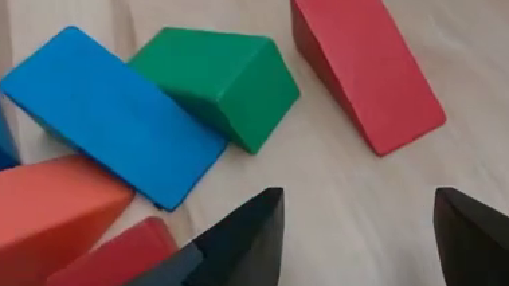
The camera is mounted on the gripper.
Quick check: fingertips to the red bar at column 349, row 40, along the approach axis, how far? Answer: For the fingertips to be even with the red bar at column 349, row 40, the arm must advance 5.4 cm.
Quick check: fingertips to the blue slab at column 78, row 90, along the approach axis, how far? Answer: For the fingertips to be even with the blue slab at column 78, row 90, the arm must advance 3.4 cm.
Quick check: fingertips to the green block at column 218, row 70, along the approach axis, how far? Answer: For the fingertips to be even with the green block at column 218, row 70, the arm must advance 4.0 cm.
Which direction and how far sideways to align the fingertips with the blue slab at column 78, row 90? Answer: Lining my fingers up with the blue slab at column 78, row 90 takes a sideways move of 8.5 cm to the left.
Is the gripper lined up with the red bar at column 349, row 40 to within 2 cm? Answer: no
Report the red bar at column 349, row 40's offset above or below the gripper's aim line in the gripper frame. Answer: The gripper's vertical error to the red bar at column 349, row 40, expressed in its own frame, is 3.1 cm up.
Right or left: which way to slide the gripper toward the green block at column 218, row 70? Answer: The lateral correction needed for the green block at column 218, row 70 is to the left.
